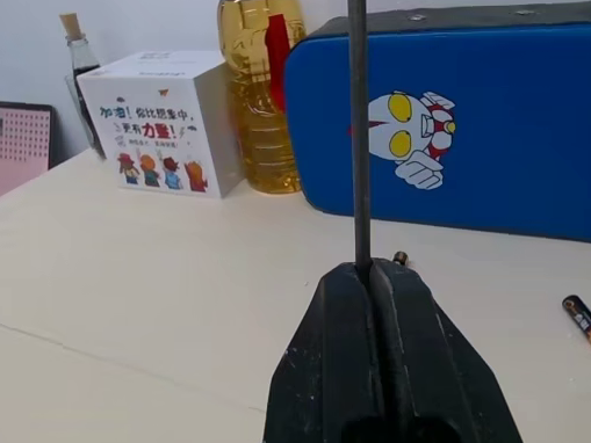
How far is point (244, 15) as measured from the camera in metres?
0.50

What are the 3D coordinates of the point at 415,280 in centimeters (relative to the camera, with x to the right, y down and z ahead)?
(2.2, 1.1, 8.2)

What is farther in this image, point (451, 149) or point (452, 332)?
point (451, 149)

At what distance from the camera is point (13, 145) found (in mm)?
902

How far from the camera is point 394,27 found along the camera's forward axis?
410 millimetres

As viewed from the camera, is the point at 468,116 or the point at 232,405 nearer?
the point at 232,405

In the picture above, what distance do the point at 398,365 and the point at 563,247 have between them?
42.9 cm

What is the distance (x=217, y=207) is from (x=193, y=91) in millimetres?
139

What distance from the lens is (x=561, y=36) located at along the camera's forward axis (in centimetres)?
34.3

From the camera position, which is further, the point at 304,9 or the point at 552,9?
the point at 304,9

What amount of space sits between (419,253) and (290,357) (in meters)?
0.39

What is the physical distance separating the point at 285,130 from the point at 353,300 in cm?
46.8

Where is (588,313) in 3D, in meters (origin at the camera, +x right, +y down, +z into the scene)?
(0.224, 0.071, 0.333)

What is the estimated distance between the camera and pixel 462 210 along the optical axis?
448 mm

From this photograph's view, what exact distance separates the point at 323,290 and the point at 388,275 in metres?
0.01

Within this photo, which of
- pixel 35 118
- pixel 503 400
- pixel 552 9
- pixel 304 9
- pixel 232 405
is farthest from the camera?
pixel 35 118

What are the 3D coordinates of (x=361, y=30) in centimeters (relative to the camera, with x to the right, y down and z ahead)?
(1.3, -3.6, 8.7)

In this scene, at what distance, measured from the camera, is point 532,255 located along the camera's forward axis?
1.361ft

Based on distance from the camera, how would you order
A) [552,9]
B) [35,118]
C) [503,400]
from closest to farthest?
[503,400]
[552,9]
[35,118]

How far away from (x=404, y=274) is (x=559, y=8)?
419 mm

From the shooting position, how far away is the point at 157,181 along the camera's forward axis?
23.98 inches

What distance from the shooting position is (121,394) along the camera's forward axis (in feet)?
1.12

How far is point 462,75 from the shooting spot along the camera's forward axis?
386 mm
